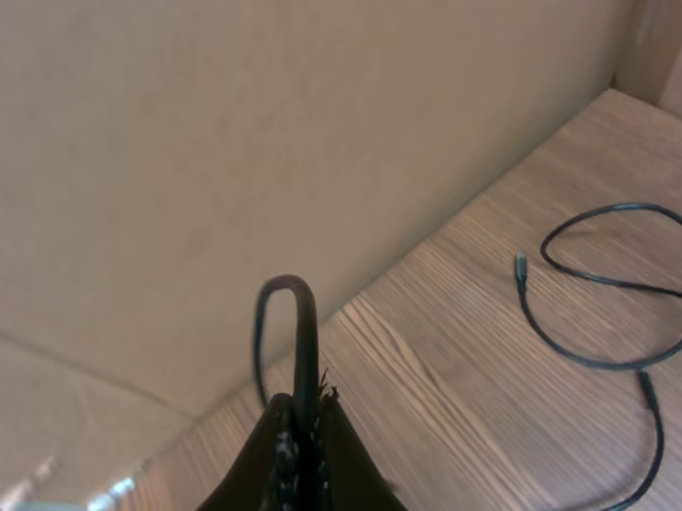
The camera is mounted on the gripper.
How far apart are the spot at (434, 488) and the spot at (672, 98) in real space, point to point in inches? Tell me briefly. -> Just about 18.5 in.
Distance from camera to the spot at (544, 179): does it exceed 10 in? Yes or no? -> Yes
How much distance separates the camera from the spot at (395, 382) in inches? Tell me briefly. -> About 18.1 in.
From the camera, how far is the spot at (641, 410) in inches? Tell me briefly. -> Maybe 15.3 in.
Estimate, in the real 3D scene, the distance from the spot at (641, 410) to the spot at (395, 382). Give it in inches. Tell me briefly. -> Around 8.1 in.
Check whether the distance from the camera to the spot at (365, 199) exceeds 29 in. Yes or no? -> No
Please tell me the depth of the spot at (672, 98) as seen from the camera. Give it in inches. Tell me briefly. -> Approximately 20.0 in.
